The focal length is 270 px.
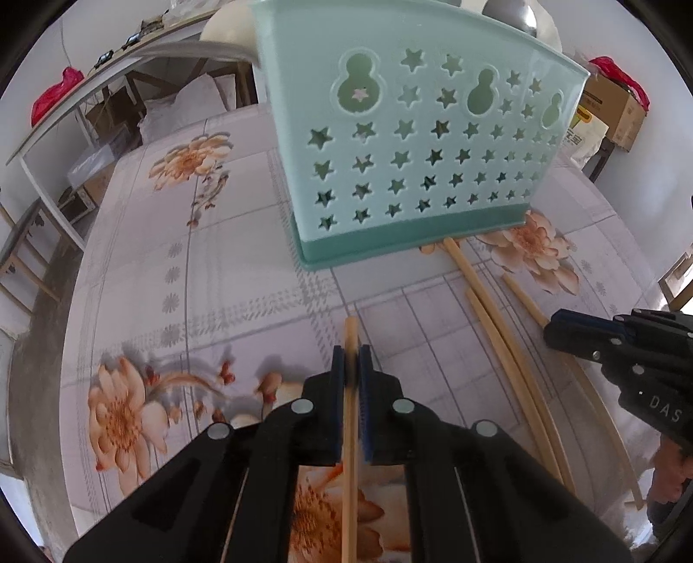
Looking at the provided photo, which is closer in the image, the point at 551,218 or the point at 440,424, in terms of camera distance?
the point at 440,424

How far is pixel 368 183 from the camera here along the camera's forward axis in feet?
0.389

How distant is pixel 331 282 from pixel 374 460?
0.343 ft

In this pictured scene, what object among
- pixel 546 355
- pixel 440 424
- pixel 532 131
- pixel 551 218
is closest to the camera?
pixel 440 424

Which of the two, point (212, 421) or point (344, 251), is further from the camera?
point (344, 251)

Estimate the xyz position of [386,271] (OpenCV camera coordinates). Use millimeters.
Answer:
(24, -12, 156)

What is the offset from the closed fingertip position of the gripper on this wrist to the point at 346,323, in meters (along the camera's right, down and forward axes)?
(0.000, -0.018, 0.007)

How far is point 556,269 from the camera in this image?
0.520 feet

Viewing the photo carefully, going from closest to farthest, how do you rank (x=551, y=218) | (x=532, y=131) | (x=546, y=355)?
(x=532, y=131) → (x=546, y=355) → (x=551, y=218)

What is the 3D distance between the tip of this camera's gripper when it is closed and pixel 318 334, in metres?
0.020

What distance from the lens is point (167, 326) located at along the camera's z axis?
0.453ft

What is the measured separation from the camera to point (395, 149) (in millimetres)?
104

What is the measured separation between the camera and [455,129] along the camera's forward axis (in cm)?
9.9

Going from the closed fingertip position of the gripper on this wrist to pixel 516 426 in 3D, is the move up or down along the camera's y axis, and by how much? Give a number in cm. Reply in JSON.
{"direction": "down", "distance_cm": 3.5}

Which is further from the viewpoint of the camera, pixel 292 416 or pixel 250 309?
pixel 250 309

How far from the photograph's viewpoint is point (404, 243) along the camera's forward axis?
0.161 meters

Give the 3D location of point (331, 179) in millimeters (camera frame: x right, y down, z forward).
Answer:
(-7, -50, 110)

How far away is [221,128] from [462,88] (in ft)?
1.018

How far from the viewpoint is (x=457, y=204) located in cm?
14.5

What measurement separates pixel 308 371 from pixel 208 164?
240 mm

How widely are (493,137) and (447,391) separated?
0.133 metres

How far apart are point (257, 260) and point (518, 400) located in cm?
17.5

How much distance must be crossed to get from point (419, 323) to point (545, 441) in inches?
3.95

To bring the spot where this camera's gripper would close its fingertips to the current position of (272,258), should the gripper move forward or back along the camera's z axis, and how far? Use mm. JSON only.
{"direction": "forward", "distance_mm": 33}

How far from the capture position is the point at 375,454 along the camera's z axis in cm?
6.4

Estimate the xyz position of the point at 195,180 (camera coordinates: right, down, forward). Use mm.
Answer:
(-151, -111, 218)

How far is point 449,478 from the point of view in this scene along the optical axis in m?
0.049
